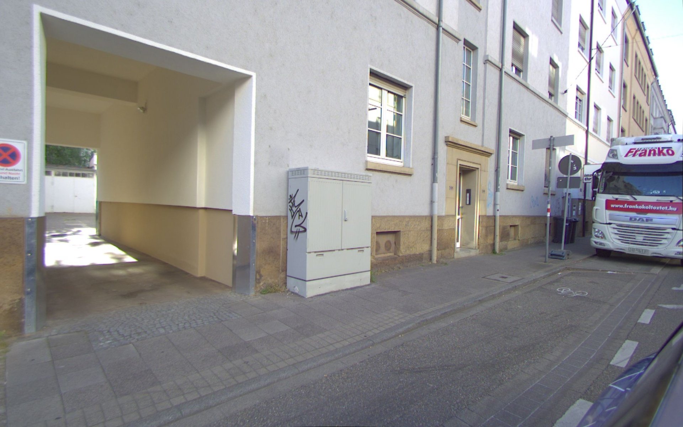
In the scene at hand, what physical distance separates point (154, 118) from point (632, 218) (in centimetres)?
1306

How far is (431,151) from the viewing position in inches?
325

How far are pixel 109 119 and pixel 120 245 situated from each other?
4.13 metres

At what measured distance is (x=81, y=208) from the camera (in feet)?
80.2

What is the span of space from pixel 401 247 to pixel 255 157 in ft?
12.7

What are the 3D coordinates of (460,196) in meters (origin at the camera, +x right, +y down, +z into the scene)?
(3.58, -0.36, 10.25)

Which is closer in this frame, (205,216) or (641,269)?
(205,216)

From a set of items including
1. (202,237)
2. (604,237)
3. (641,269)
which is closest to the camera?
(202,237)

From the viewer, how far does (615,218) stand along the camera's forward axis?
10540 mm

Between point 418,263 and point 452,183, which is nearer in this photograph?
point 418,263

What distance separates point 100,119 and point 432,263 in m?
12.1

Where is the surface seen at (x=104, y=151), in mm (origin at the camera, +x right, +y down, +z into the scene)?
(-7822, -1867, 11882)

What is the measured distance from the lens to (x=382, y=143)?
7350 millimetres

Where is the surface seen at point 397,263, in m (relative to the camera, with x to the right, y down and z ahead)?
(1.28, 1.09, 7.43)

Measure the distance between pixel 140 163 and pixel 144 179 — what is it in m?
0.56

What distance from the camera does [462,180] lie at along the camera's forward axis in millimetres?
10262

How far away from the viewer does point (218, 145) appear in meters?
5.85

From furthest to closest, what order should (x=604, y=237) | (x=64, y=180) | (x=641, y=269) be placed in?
1. (x=64, y=180)
2. (x=604, y=237)
3. (x=641, y=269)

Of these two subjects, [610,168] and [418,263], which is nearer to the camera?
[418,263]

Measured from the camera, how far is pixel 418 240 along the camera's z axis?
795 centimetres

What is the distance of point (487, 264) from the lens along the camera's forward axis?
823 cm

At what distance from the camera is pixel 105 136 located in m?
11.8

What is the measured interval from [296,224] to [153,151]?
4.68 m
